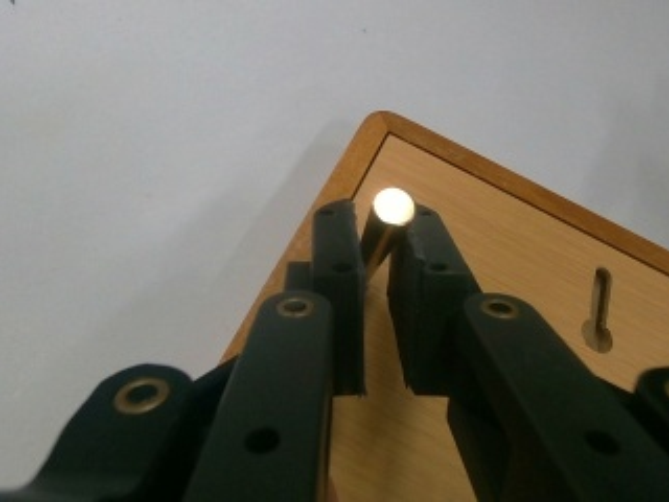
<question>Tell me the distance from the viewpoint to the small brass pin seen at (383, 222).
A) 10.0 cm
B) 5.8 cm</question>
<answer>A</answer>
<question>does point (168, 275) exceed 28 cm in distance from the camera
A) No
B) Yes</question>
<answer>A</answer>
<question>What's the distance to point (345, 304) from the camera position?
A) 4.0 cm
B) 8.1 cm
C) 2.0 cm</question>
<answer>B</answer>
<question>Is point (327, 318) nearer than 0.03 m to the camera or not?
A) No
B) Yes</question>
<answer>A</answer>
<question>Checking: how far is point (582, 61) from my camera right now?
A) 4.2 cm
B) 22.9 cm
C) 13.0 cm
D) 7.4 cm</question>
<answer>B</answer>
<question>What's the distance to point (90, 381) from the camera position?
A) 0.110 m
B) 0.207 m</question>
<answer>A</answer>
